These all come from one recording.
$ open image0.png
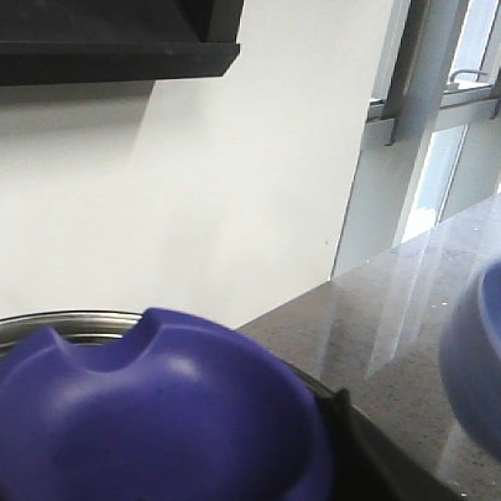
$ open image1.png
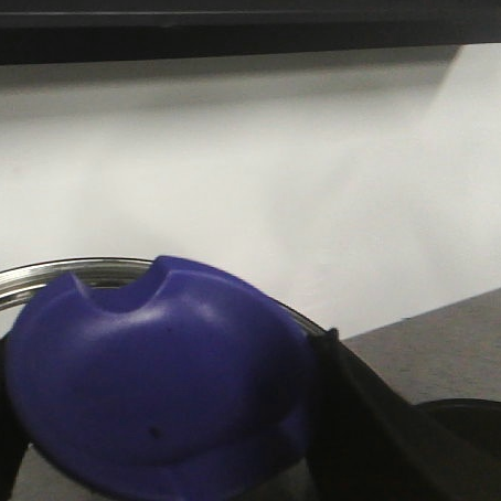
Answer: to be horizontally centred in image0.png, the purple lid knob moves right.
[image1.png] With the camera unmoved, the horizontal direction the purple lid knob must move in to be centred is right.
